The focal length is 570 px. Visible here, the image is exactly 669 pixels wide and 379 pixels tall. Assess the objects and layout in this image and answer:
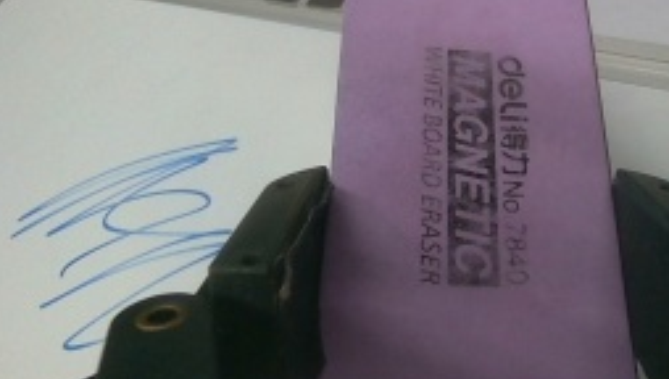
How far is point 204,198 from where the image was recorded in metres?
0.230

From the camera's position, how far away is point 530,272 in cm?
8.3

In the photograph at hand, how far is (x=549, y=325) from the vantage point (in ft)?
0.262

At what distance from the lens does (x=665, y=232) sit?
0.072 metres

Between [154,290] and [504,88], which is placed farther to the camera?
[154,290]

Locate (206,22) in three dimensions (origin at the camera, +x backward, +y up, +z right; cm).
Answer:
(-28.7, 8.1, -6.1)

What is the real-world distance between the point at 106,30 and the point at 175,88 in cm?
7.6

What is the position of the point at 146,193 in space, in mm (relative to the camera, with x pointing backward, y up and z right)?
(-244, -2, -75)

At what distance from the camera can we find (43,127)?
11.62 inches

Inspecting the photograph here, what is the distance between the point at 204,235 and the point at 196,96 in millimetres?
73

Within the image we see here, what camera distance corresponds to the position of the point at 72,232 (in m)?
0.249

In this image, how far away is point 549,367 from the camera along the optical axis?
0.255 feet

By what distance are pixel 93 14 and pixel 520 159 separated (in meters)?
0.303

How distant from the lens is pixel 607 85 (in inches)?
7.22

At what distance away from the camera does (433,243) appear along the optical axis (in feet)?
0.284

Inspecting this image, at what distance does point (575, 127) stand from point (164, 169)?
19.0 centimetres

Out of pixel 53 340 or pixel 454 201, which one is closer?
pixel 454 201

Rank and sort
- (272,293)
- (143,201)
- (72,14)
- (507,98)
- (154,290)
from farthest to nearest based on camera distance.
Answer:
(72,14) > (143,201) > (154,290) > (507,98) > (272,293)

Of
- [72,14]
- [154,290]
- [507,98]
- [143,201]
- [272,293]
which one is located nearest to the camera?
[272,293]

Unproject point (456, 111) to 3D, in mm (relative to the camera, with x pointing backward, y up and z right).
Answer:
(-95, 13, 21)

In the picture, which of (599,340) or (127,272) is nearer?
(599,340)

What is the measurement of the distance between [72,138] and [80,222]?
5.1cm

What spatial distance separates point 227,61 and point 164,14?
6.3 cm
